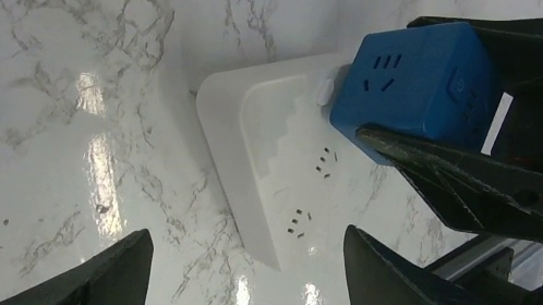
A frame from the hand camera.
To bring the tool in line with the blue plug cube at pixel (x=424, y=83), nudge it right.
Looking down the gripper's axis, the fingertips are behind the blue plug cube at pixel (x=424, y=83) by 3 inches.
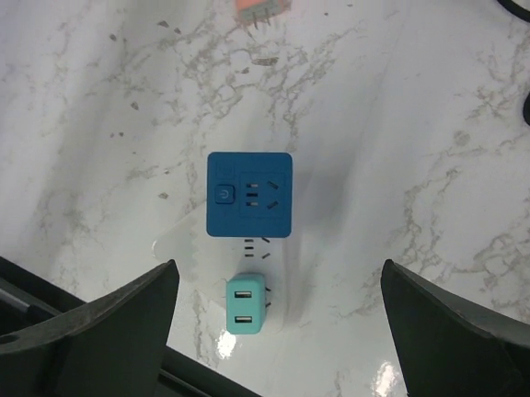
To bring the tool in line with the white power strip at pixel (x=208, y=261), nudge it left.
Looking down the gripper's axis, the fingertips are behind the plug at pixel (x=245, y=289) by 2 inches.
